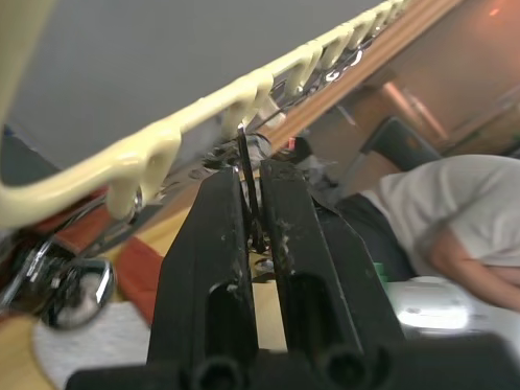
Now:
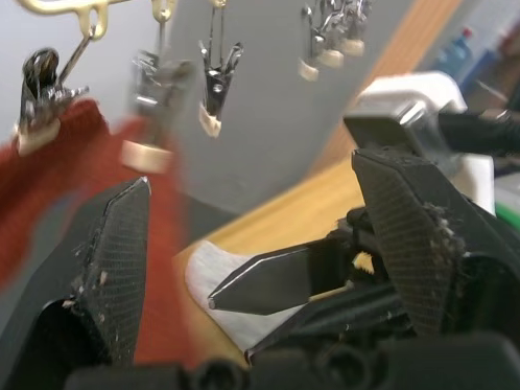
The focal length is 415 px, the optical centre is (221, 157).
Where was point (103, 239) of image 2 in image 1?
on the gripper
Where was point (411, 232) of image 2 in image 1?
on the gripper
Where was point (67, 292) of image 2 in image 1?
on the gripper
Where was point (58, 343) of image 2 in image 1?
on the gripper
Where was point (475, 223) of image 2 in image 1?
on the gripper
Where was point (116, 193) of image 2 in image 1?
on the gripper
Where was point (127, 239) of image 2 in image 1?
on the gripper
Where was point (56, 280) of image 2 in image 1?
on the gripper
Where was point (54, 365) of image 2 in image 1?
on the gripper
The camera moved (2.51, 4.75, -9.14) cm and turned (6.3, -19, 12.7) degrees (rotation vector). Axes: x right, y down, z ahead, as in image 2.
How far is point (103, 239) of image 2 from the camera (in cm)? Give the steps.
In image 1: it moves with the camera, so can't triangulate
Depth ≈ 7.3 cm
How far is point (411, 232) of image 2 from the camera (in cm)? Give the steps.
In image 1: it moves with the camera, so can't triangulate
Depth ≈ 7.6 cm
